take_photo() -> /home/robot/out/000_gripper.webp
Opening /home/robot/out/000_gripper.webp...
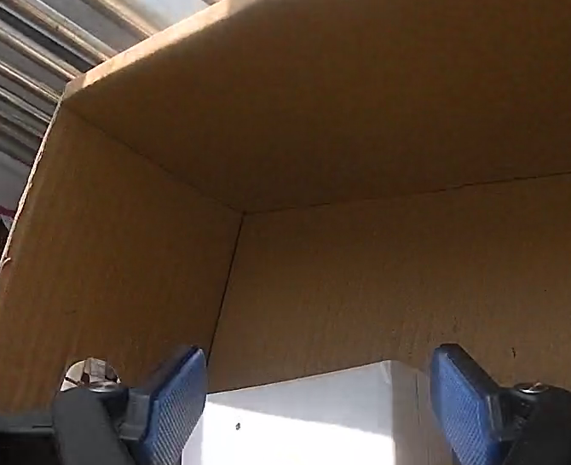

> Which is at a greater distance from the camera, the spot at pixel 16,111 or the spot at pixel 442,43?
The spot at pixel 16,111.
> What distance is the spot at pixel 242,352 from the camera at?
28 centimeters.
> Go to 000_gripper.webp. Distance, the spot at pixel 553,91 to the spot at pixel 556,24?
3 centimeters.
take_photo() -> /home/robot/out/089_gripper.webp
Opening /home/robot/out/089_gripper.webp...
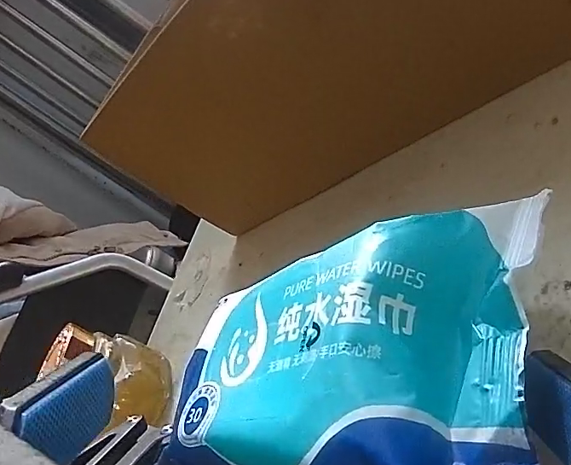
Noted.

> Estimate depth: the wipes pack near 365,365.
10 centimeters.
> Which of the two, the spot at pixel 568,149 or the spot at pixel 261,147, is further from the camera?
The spot at pixel 261,147.
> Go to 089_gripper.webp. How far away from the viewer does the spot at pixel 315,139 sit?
27 centimeters.
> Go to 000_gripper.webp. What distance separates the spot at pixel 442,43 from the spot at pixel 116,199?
16 centimeters.
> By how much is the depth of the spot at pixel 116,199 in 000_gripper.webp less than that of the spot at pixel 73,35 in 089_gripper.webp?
85 centimeters.
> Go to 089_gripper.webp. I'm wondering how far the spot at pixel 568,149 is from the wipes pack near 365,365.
12 centimeters.
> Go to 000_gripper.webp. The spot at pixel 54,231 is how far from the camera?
25 centimeters.
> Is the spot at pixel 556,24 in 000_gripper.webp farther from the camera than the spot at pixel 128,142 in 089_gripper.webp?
No.
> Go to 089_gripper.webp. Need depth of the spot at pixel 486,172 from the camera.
21 centimeters.
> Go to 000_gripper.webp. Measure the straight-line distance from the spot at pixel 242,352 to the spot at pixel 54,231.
10 centimeters.
